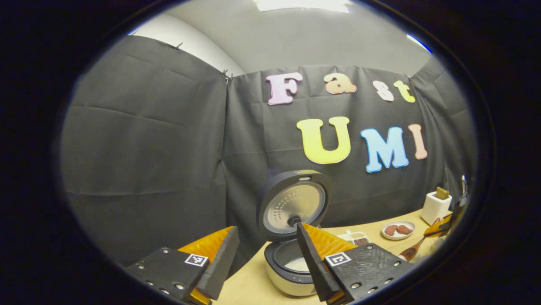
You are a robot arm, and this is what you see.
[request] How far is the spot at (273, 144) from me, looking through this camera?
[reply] 93.2 centimeters
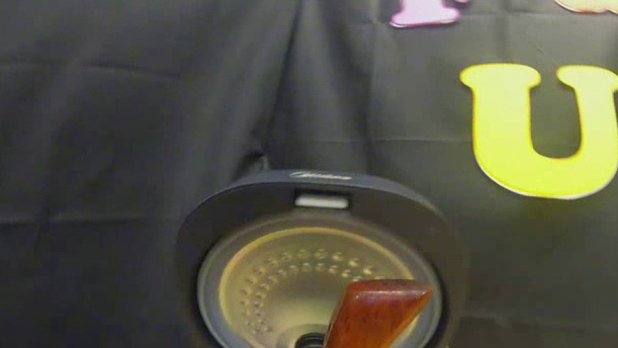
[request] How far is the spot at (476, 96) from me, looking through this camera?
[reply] 65.6 centimeters
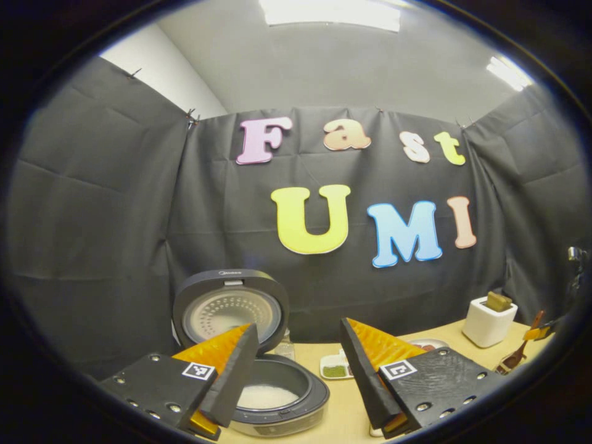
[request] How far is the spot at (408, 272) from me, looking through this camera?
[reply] 77.1 centimeters
